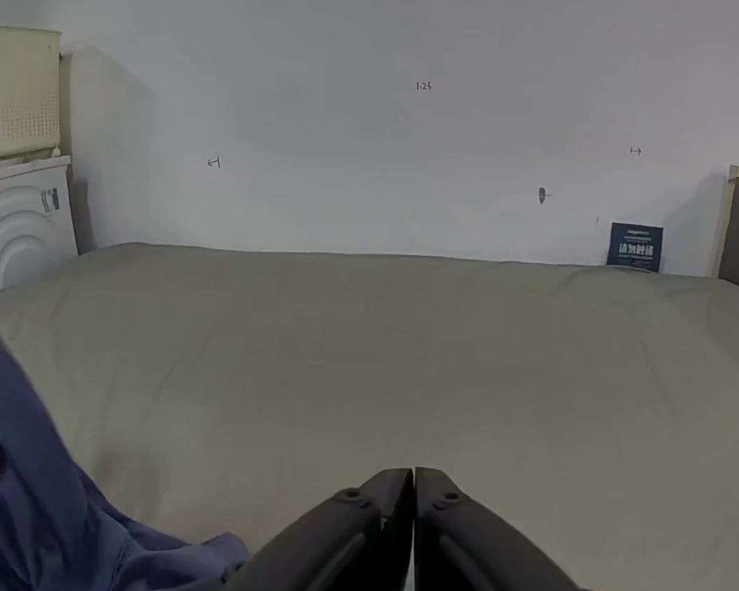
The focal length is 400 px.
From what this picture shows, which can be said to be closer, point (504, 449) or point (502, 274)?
point (504, 449)

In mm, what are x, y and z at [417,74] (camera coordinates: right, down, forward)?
(117, -589, 954)

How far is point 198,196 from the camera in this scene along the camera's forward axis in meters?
1.19

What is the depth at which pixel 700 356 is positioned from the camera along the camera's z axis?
47.7 centimetres

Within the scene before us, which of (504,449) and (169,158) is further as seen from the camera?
(169,158)

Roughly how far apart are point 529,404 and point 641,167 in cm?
89.2

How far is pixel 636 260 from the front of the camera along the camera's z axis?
99.6 cm

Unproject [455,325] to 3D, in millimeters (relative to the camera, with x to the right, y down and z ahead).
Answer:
(139, 49, 639)

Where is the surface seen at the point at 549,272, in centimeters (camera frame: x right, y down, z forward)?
(43.5, -5.6, 90.3)

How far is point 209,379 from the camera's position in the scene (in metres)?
0.49

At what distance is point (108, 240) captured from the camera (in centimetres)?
132.6

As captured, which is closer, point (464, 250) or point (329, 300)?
point (329, 300)

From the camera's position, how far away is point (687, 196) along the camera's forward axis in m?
0.90

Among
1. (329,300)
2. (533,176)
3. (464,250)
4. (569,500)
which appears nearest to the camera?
(569,500)

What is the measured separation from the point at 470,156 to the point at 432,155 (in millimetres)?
102

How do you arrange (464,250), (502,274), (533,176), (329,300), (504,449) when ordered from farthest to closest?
(464,250), (533,176), (502,274), (329,300), (504,449)

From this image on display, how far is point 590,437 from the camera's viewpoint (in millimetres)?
363

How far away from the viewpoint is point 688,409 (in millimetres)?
373

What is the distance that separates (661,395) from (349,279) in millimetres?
649

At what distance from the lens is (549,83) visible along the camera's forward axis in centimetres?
89.2

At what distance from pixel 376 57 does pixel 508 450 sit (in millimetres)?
1002

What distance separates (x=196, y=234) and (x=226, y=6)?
2.400 feet

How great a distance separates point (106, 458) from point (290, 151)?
94.7 cm
